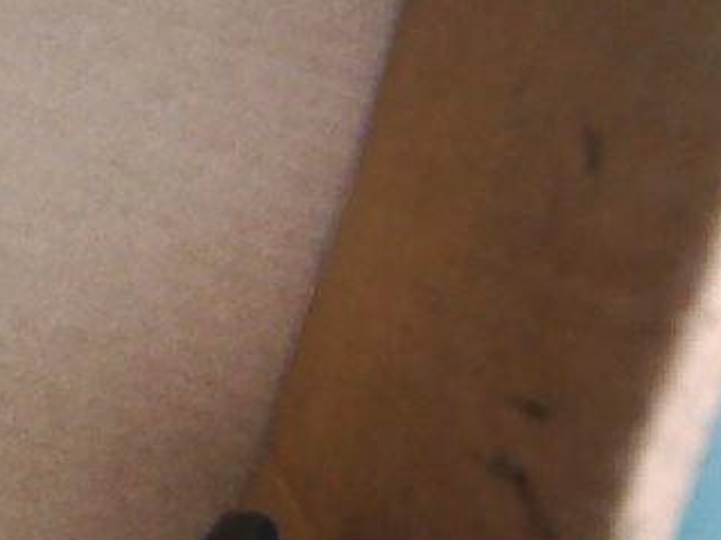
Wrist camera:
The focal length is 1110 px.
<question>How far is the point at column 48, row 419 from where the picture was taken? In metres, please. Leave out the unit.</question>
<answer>0.160</answer>
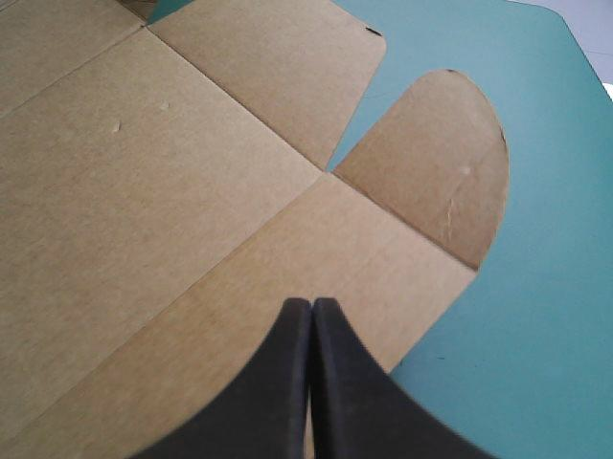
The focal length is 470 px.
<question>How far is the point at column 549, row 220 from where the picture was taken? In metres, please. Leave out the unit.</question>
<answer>0.387</answer>
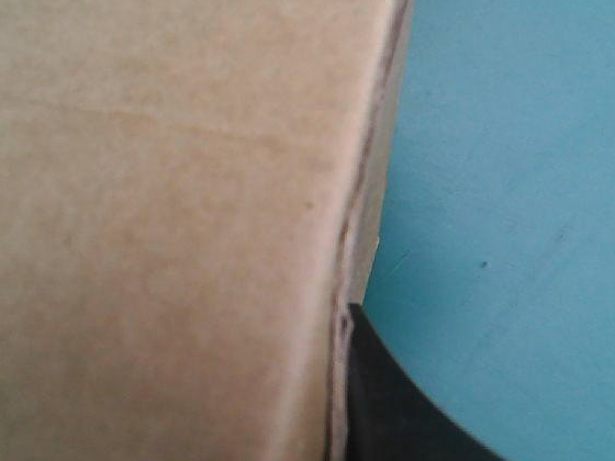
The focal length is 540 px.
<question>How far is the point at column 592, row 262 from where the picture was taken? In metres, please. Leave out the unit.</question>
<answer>0.253</answer>
